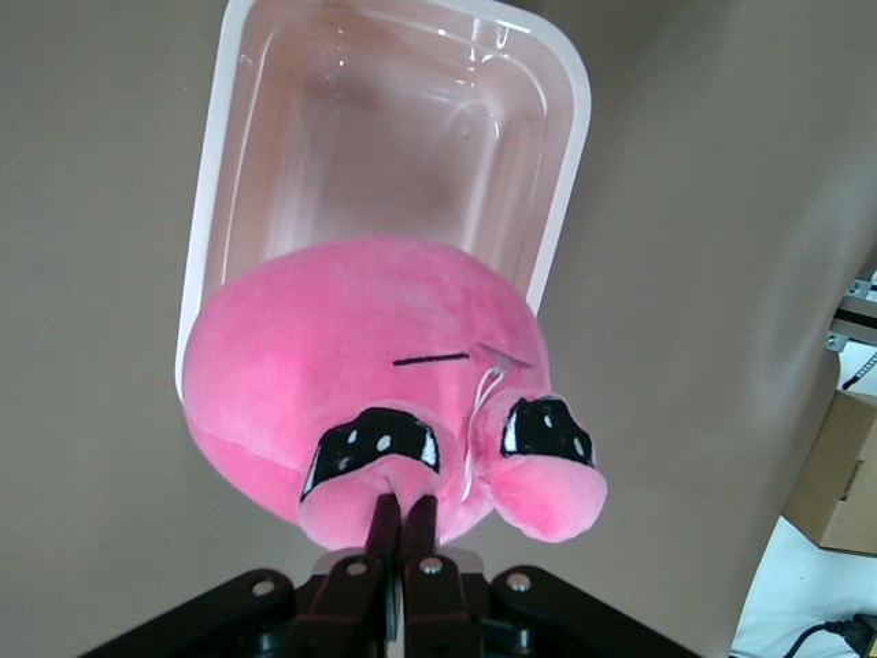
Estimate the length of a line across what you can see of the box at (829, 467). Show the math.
True size ~ 15.7 cm
Endpoints: (829, 406), (829, 549)
Size in pixels = 549 - 406 = 143 px
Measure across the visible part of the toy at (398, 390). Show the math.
True size ~ 16.2 cm
Endpoints: (182, 397), (549, 386)
Size in pixels = sqrt((549 - 182)**2 + (397 - 386)**2) = 367 px
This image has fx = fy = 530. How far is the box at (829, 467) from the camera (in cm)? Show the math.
Distance from the camera = focal length * true size / size in pixels = 530 * 15.7 / 143 = 58.2 cm
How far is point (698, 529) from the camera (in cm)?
61.9
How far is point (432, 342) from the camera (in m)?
0.215
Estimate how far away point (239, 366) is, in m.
0.226
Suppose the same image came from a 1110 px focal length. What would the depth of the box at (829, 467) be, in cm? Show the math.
Distance from the camera = focal length * true size / size in pixels = 1110 * 15.7 / 143 = 121.9 cm
